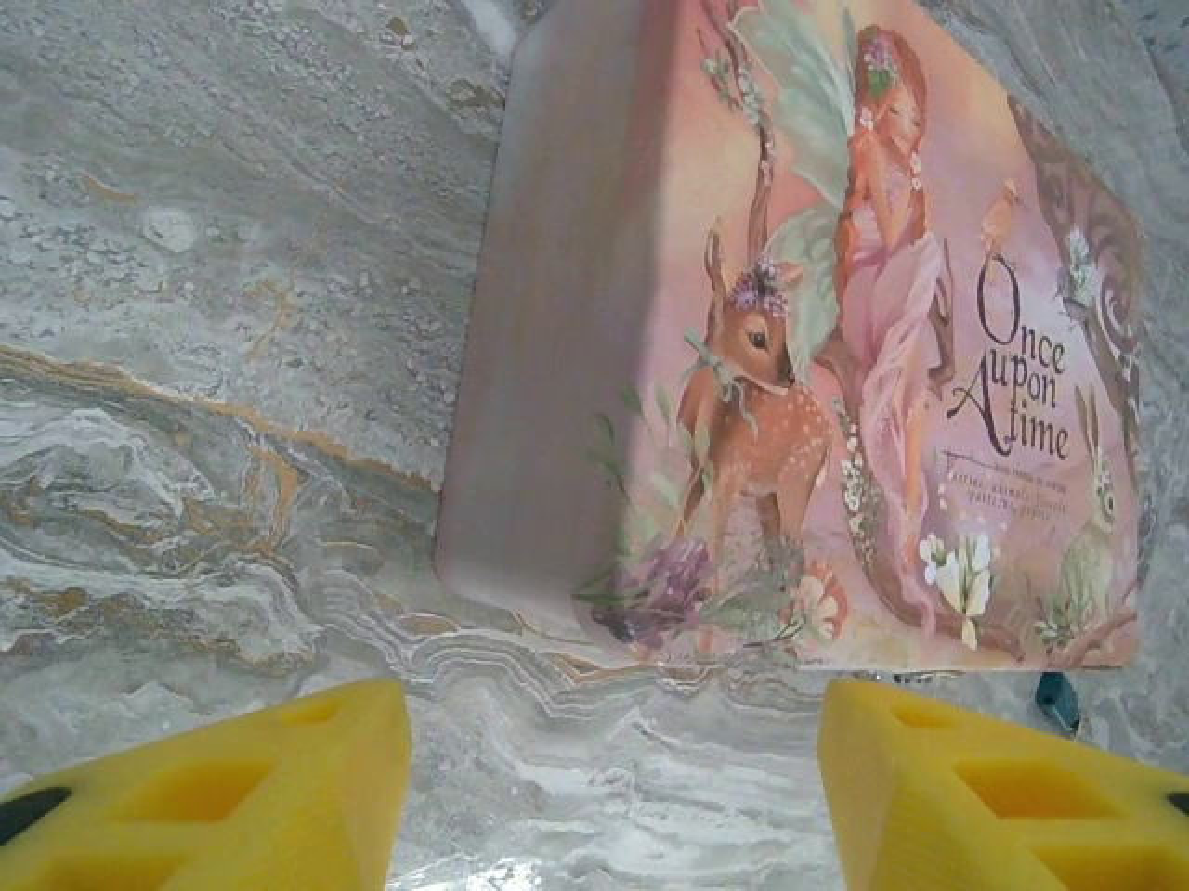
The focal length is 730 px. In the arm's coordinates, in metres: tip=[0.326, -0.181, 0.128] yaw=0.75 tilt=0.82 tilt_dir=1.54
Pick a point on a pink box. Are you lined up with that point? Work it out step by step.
Pink box: pixel (560, 372)
Spot straight below the gripper: (344, 624)
Error right in the picture ≈ 0.026 m
Error up in the picture ≈ 0.058 m
Picture right, in the arm's axes = (cos(yaw), sin(yaw)) = (cos(0.75), sin(0.75)) = (0.732, 0.682)
Picture up, in the arm's axes = (-sin(yaw), cos(yaw)) = (-0.682, 0.732)
Move = error right × picture right + error up × picture up = 0.026 × (0.732, 0.682) + 0.058 × (-0.682, 0.732) = (-0.021, 0.060) m
New position = tip + move = (0.326, -0.181) + (-0.021, 0.060) = (0.305, -0.121) m
Distance to move = √((-0.021)² + 0.060²) = 0.064 m
Lined up (within 0.02 m)? 0.064 ≥ 0.02, so no
